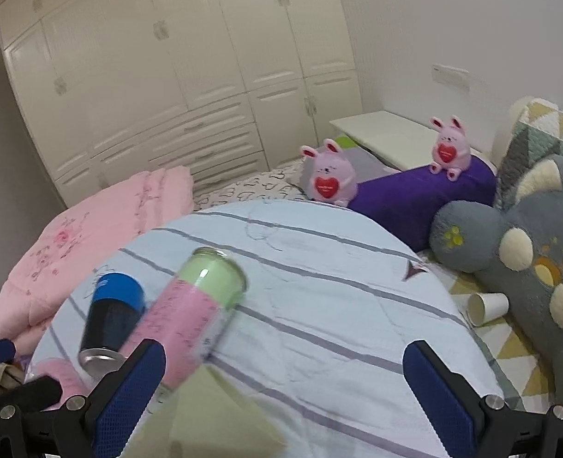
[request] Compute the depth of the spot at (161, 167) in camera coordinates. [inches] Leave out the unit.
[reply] 72.3
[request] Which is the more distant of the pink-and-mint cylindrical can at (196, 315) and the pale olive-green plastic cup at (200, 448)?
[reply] pink-and-mint cylindrical can
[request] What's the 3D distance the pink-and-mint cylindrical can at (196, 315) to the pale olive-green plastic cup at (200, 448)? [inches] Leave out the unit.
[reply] 4.5
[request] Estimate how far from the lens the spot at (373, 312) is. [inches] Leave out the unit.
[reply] 9.2
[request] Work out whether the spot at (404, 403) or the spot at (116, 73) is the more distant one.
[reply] spot at (116, 73)
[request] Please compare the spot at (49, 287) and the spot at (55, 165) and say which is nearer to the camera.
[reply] spot at (49, 287)
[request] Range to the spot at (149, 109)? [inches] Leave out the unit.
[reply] 63.6
